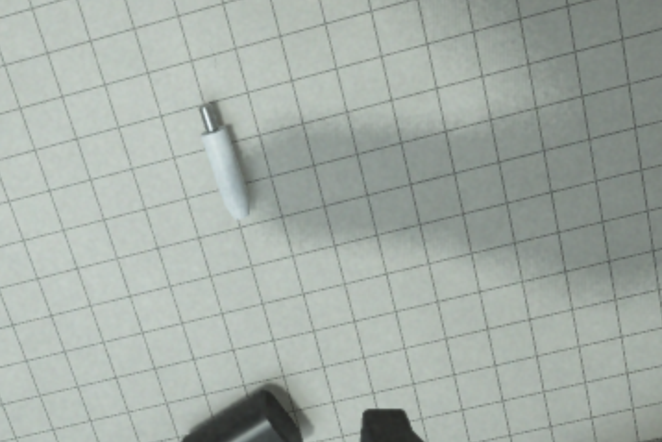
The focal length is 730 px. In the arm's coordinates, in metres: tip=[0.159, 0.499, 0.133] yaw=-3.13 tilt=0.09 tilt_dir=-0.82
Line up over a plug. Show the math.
Plug: at (224, 163)
Going straight down, the gripper lands at: (205, 176)
Error right in the picture ≈ 0.008 m
Error up in the picture ≈ 0.009 m
Picture right, in the arm's axes = (cos(yaw), sin(yaw)) = (cos(-3.13), sin(-3.13)) = (-1.000, -0.012)
Picture up, in the arm's axes = (-sin(yaw), cos(yaw)) = (0.012, -1.000)
Move = error right * picture right + error up * picture up = 0.008 * (-1.000, -0.012) + 0.009 * (0.012, -1.000) = (-0.008, -0.009) m
Goal = tip + move = (0.159, 0.499) + (-0.008, -0.009) = (0.151, 0.490) m
Distance to move = sqrt((-0.008)^2 + (-0.009)^2) = 0.012 m
Lined up already (within 0.02 m)? 0.012 < 0.02, so yes
